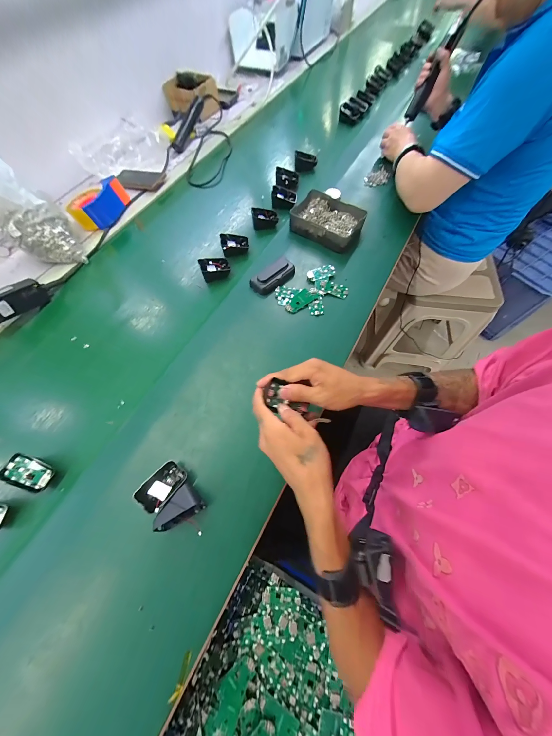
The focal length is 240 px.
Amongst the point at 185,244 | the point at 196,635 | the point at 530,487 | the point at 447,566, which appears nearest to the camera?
the point at 530,487

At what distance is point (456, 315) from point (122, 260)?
1.144 meters

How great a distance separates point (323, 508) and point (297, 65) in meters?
1.773

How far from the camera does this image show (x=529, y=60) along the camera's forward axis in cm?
41.1

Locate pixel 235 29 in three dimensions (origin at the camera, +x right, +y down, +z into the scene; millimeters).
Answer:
(-165, -1393, 977)

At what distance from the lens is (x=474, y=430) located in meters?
0.260

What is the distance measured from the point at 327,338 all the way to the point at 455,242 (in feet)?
1.613

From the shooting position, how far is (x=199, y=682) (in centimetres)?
37.5

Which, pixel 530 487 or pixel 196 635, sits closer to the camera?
pixel 530 487

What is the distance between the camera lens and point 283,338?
499mm

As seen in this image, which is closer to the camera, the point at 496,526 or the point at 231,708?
the point at 496,526

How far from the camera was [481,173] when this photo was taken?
49.4cm

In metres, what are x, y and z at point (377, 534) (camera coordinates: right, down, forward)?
(0.117, 0.190, 0.271)

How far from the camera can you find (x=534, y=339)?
285 millimetres

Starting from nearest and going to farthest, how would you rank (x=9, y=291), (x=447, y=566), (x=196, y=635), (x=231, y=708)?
(x=447, y=566), (x=196, y=635), (x=231, y=708), (x=9, y=291)

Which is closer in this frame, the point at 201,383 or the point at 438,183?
the point at 201,383

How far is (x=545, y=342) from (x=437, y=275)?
54.9cm

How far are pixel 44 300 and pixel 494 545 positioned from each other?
2.818ft

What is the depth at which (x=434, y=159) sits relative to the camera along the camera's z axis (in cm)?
51.0

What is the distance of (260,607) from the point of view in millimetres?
405

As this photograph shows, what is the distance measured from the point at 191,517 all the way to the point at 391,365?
3.661 feet

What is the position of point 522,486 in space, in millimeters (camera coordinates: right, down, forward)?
(195, 93, 187)

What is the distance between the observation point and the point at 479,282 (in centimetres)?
82.7
